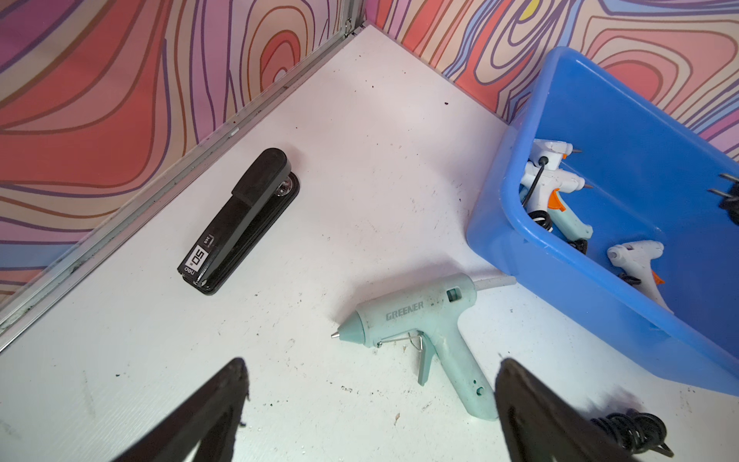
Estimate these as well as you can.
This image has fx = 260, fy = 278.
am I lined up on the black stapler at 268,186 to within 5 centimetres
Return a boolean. False
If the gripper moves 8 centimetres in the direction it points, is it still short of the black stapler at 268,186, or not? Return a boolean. True
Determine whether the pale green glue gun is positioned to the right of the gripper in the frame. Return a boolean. True
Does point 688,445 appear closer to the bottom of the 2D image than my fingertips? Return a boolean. True
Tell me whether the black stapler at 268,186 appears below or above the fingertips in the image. Above
